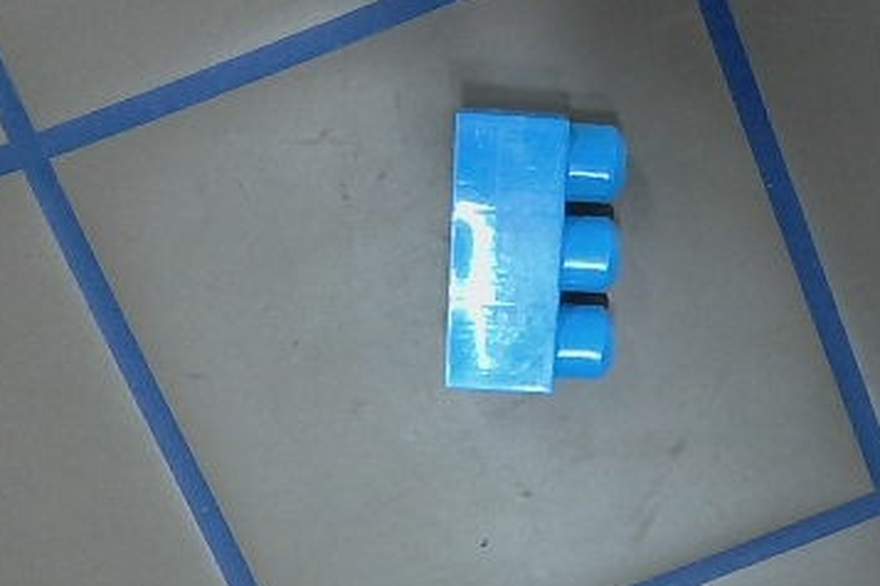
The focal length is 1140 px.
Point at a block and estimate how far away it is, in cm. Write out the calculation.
Pixel: (531, 252)
Edge pixels: (529, 389), (542, 114)
Span in pixels = sqrt((542 - 529)**2 + (389 - 114)**2) = 275 px
Actual span ~ 9.3 cm
Depth = focal length * actual span / span in pixels = 1140 * 9.3 / 275 = 38.6 cm
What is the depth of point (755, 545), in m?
0.439
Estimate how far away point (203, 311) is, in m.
0.411
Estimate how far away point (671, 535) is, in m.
0.437
